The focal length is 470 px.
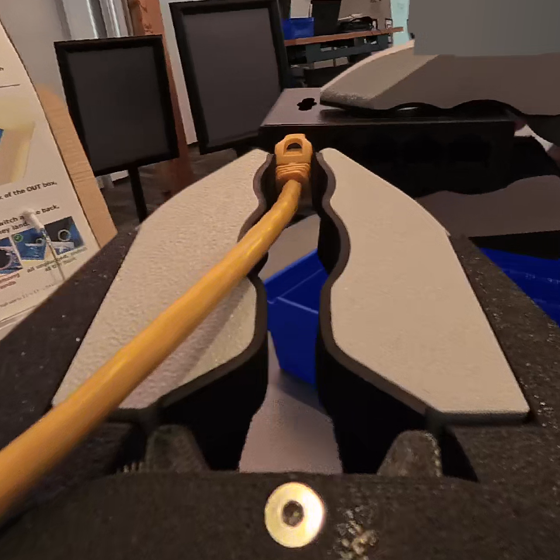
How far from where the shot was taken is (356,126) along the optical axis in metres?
0.145

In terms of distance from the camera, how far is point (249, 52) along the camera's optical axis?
96.2 cm

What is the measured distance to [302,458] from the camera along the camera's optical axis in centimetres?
44.2

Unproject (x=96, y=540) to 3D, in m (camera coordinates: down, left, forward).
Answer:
(0.025, 0.018, 0.054)

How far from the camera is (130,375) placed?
67 millimetres

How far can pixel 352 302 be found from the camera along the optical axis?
0.269ft

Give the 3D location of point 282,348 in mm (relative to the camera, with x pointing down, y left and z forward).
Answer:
(64, -5, 523)

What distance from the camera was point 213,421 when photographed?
0.251 feet

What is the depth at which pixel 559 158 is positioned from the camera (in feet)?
0.562

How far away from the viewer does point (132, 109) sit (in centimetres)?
109.9

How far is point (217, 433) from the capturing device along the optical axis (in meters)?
0.080
